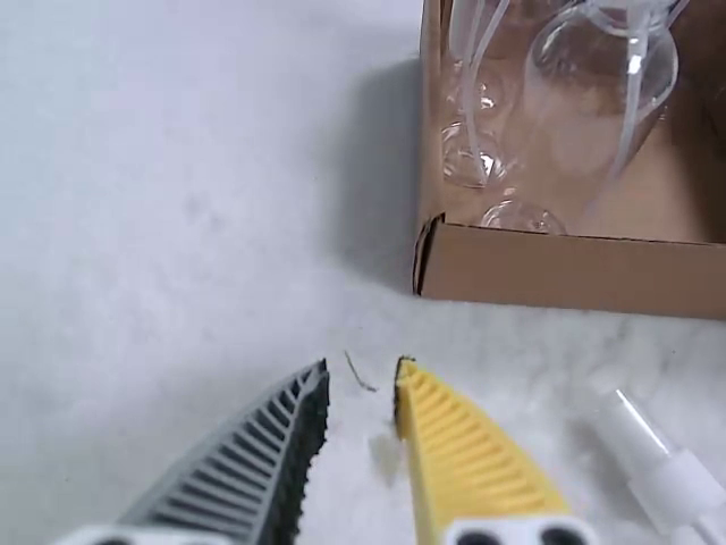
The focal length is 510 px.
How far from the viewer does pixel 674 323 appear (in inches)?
7.78

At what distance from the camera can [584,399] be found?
0.185 m

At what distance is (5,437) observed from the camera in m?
0.177

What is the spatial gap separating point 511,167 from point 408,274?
77 mm

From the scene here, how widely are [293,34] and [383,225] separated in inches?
5.41

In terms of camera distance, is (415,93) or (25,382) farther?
(415,93)

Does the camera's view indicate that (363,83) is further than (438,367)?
Yes

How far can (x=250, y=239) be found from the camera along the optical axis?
21.8 centimetres

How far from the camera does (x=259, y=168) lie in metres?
0.237

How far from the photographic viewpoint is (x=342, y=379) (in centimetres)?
18.9

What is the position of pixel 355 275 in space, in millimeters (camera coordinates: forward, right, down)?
(209, -4, 1)

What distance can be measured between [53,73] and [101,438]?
0.201 meters

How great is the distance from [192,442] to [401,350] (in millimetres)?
80

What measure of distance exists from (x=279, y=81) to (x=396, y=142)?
7.4 centimetres

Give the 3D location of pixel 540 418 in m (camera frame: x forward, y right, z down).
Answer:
(0.182, 0.062, 0.051)

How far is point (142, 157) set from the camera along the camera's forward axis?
9.49 inches

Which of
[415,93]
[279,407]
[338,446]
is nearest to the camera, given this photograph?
[279,407]

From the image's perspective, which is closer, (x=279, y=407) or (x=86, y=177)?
(x=279, y=407)

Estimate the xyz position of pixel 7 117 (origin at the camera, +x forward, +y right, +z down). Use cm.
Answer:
(25.4, -17.8, -7.8)

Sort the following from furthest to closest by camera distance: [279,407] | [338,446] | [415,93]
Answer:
1. [415,93]
2. [338,446]
3. [279,407]

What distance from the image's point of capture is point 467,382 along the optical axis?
189 mm

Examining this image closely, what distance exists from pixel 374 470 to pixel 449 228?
86 millimetres

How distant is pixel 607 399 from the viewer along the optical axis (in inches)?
7.31
